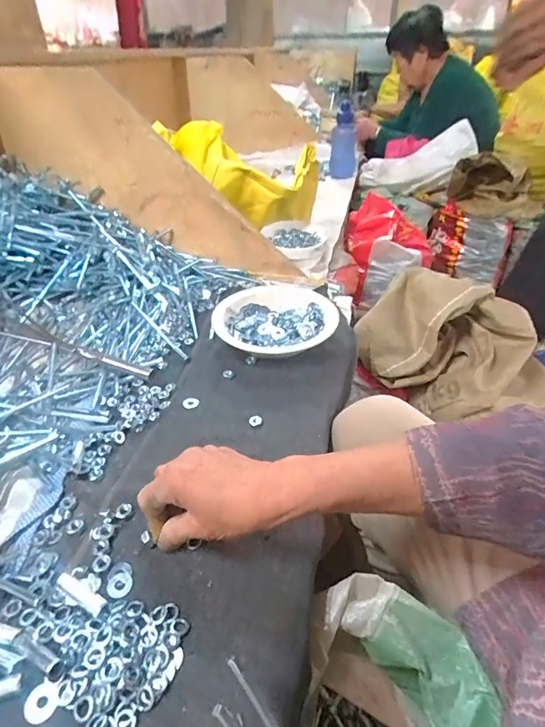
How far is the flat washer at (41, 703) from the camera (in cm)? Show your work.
Endpoints: (53, 683), (29, 723)
True span ≈ 3.0 cm
Span in the image = √((53 - 29)² + (723 - 683)²) = 47 px
Focal length ≈ 430 px
Depth = focal length × true span / span in the image = 430 × 3.0 / 47 = 27.4 cm
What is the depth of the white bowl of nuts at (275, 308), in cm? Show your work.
Endpoints: (210, 320), (340, 320)
True span ≈ 18.4 cm
Span in the image = 340 - 210 = 130 px
Depth = focal length × true span / span in the image = 430 × 18.4 / 130 = 60.9 cm
